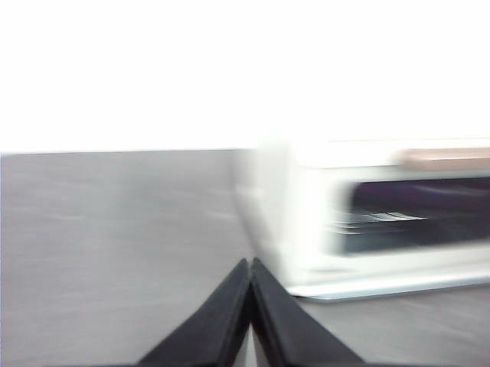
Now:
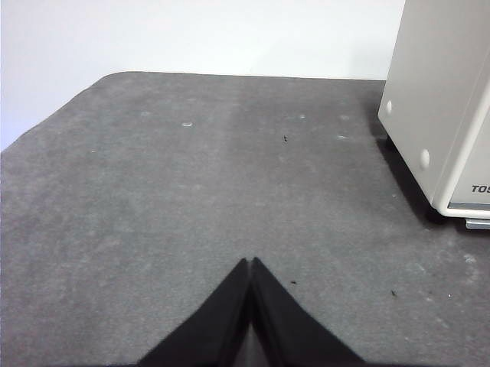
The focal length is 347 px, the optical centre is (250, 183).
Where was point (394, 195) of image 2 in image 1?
hidden
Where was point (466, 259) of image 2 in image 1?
hidden
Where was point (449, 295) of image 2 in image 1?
out of view
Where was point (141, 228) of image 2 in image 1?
[19, 353]
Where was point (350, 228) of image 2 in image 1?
hidden
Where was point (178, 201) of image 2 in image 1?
[59, 314]
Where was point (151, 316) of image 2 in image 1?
out of view
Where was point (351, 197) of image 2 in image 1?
hidden
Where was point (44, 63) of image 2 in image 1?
out of view
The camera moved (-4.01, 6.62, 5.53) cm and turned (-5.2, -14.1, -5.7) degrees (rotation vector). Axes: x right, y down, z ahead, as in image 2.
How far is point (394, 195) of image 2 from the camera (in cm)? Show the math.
In image 1: hidden, so can't triangulate
Estimated depth ≈ 36.8 cm
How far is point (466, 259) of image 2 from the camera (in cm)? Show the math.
In image 1: hidden, so can't triangulate
Estimated depth ≈ 29.2 cm
